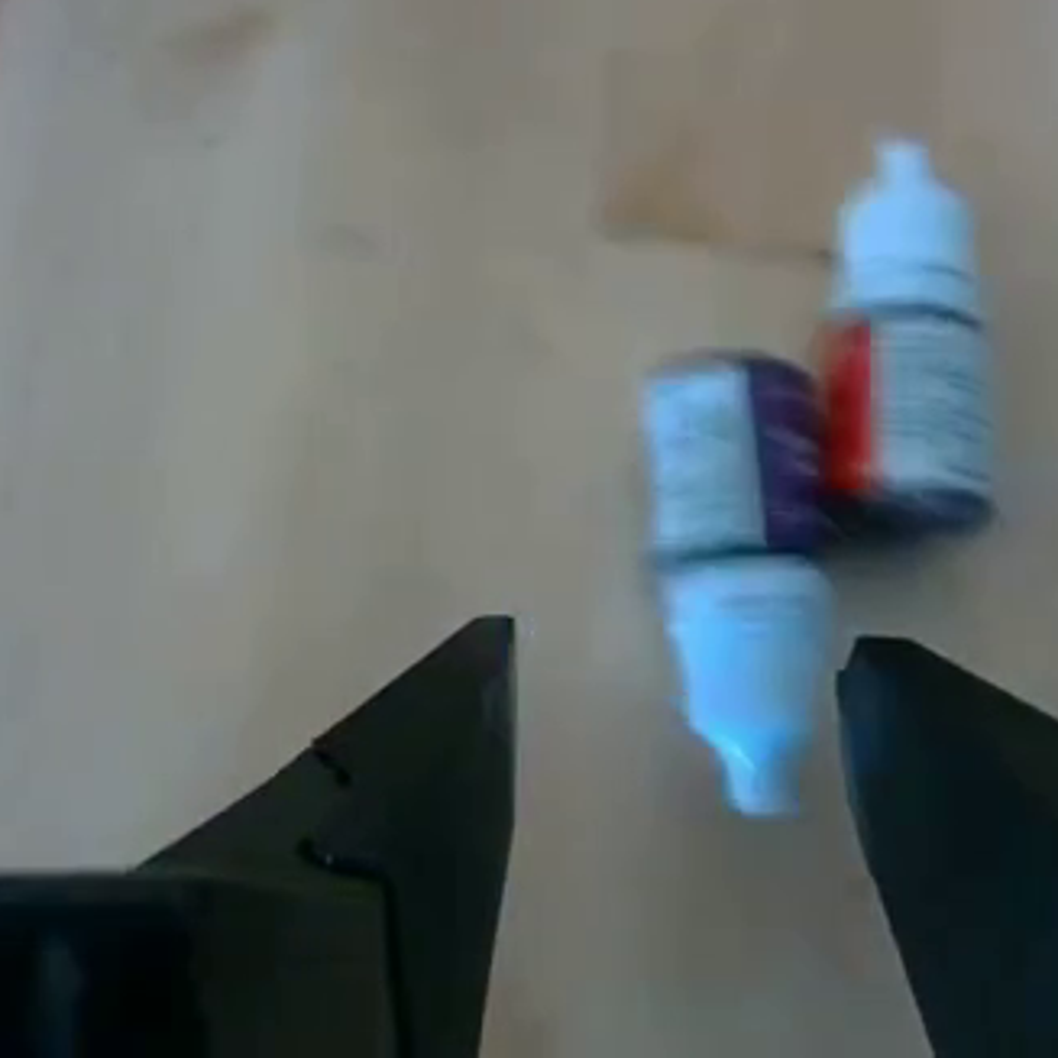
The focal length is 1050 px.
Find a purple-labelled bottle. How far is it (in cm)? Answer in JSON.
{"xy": [732, 412], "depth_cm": 11.3}
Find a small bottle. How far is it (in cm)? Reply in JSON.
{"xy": [904, 344], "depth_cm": 11.5}
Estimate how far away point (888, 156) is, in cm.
12.8
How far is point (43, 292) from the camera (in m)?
0.137
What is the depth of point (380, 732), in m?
0.077
